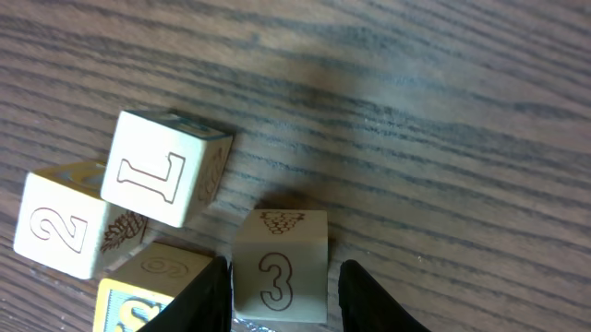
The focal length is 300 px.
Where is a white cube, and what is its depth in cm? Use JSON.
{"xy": [280, 248], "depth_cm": 9.1}
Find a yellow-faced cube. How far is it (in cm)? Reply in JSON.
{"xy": [142, 286], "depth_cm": 10.1}
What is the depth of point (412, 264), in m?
0.120
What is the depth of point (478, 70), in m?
0.108
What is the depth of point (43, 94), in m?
0.125
